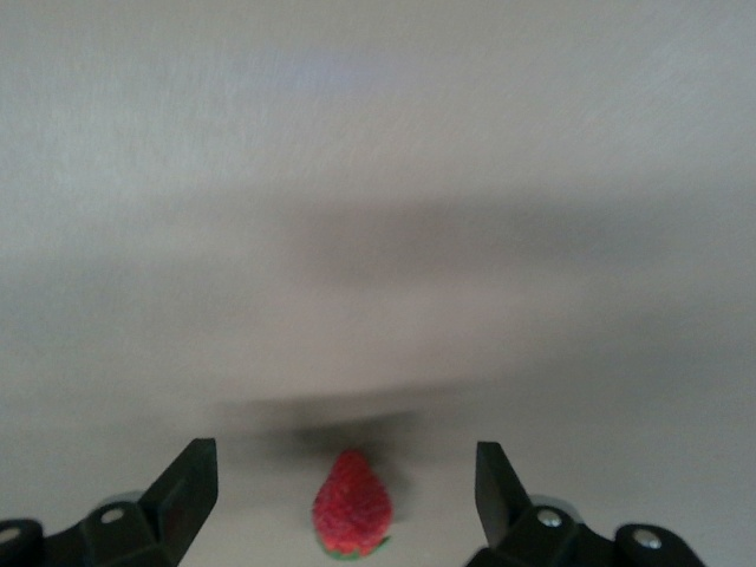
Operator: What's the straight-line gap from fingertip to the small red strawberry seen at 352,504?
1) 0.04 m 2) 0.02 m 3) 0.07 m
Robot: 2)
